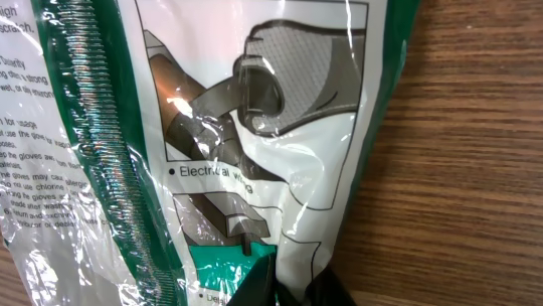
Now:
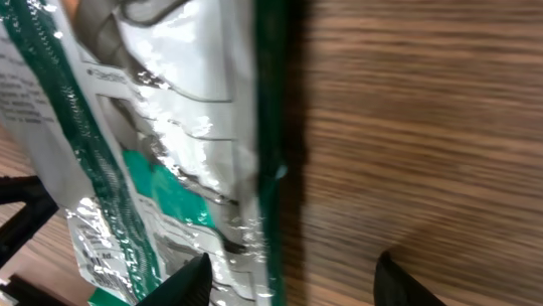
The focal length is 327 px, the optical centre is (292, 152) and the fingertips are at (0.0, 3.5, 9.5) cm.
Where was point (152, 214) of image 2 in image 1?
out of view
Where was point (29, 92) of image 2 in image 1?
[74, 193]
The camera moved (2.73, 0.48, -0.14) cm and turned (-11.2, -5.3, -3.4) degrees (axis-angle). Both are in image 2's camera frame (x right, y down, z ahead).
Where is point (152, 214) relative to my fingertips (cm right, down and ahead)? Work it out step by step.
Same point in image 1: out of view, so can't triangulate
Depth by eye ≈ 10.9 cm
Right of the camera = (x - centre x) * depth / focal length = (152 - 292) * 10.9 / 327 = -4.7 cm
Down from the camera = (y - centre y) * depth / focal length = (214 - 152) * 10.9 / 327 = 2.1 cm
From the fingertips = (right, down, depth) - fingertips = (-4.7, 2.1, 10.9) - (0.0, 3.5, 9.5) = (-4.7, -1.4, 1.4) cm
Between the fingers? no
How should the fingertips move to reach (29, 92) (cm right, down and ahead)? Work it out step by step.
Same point in image 1: (74, 193)
Lens distortion: small
With the camera's turn undone = (74, 193) rotated by (11.2, 5.3, 3.4) degrees = (116, 117)
Shift in x = 116 - 29 = 87 px
Pixels from centre = 116 - 292 = -176 px
Depth = (focal length * move right - pixels from centre * move ahead) / shift = (327 * 2.73 - (-176) * (-0.14)) / 87 = (892.71 - 24.64) / 87 = 868.07 / 87 = 10.0 cm
Right of the camera = (x - centre x) * depth / focal length = (29 - 292) * 10.0 / 327 = -8.0 cm
Down from the camera = (y - centre y) * depth / focal length = (92 - 152) * 10.0 / 327 = -1.8 cm
From the fingertips = (right, down, depth) - fingertips = (-8.0, -1.8, 10.0) - (0.0, 3.5, 9.5) = (-8.0, -5.3, 0.5) cm
Between the fingers? no
